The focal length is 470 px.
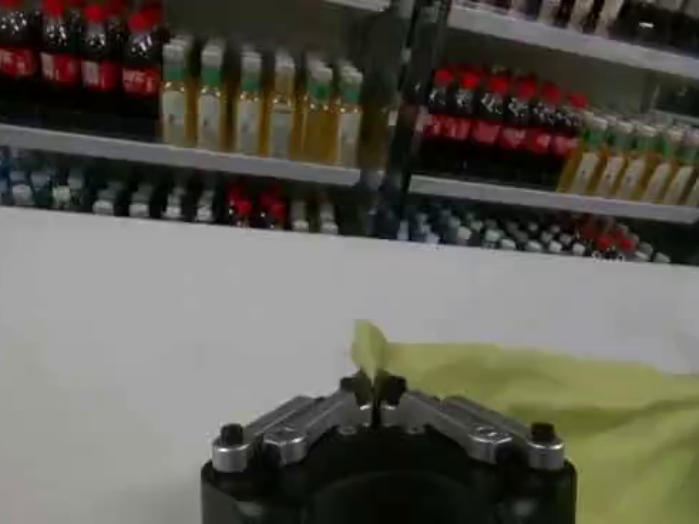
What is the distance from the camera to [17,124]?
88.4 cm

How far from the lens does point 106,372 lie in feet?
1.005

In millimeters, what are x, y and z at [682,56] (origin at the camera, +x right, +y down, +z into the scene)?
(780, -482, 1107)

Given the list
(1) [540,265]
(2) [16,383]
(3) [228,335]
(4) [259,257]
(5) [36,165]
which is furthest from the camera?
(5) [36,165]

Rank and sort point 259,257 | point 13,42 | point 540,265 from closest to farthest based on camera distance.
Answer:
point 259,257, point 540,265, point 13,42

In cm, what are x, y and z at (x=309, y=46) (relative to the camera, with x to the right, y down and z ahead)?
(-10.3, -55.6, 121.4)

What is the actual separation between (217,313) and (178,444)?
0.437 ft

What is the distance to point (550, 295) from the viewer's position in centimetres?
53.9

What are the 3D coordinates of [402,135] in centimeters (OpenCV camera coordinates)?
(10.6, -25.4, 95.1)

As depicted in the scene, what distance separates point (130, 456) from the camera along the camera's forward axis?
0.257m

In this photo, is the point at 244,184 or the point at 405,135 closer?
the point at 405,135

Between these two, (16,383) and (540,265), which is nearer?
(16,383)

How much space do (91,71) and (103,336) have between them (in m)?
0.755

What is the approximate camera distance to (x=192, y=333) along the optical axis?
0.358 m

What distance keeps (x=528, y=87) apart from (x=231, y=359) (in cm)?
102.0

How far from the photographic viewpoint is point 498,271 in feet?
1.853

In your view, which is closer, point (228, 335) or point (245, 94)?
point (228, 335)

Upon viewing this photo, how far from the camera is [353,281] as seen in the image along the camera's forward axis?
1.568 ft

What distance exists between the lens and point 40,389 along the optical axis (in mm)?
284

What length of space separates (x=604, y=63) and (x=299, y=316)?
1.439m

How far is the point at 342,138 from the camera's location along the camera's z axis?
103.7 cm

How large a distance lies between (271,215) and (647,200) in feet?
3.274

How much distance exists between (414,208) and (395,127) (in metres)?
0.417
